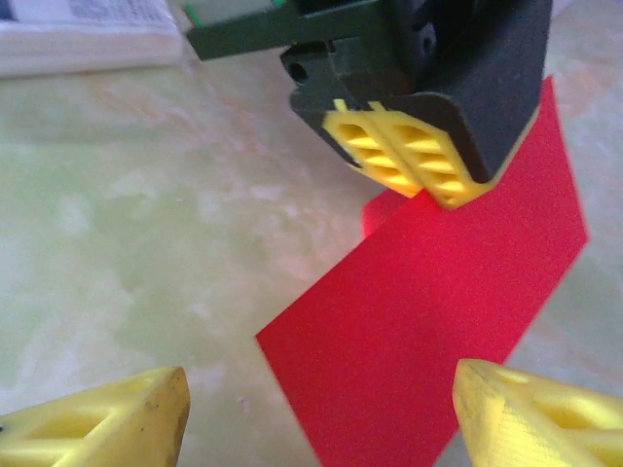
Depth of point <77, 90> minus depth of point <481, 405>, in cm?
Approx. 8.7 cm.
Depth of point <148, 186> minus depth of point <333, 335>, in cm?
Approx. 4.9 cm.
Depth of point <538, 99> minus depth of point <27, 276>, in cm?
Approx. -2.5 cm.
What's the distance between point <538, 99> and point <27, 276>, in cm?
Approx. 17.6 cm.
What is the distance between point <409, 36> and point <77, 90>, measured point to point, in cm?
Approx. 16.0 cm.
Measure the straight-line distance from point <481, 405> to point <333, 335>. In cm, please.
Approx. 4.4 cm.
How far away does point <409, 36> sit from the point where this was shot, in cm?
Approx. 6.9 cm.
